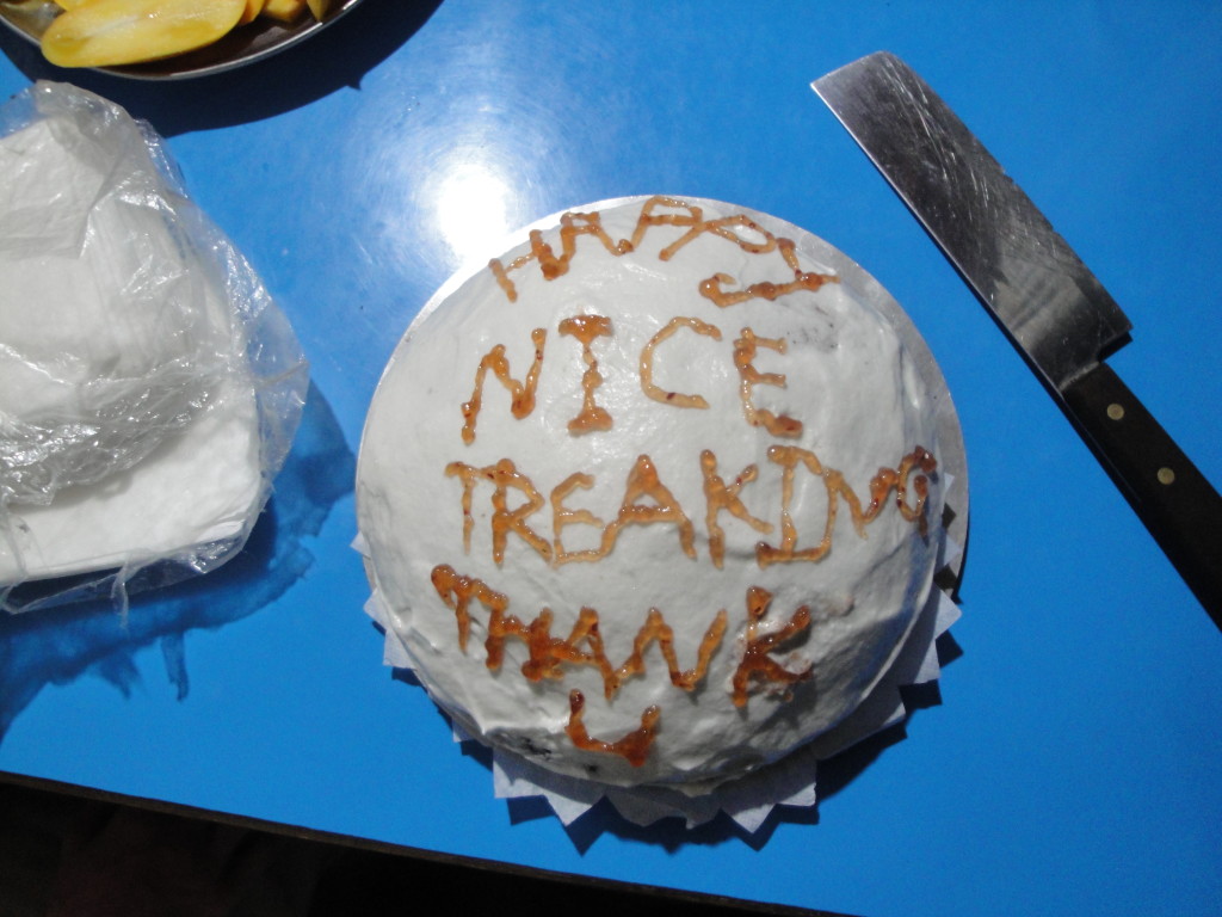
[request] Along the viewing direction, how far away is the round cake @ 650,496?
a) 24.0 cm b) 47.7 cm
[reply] b
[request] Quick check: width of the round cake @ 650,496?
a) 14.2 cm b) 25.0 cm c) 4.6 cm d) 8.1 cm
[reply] b
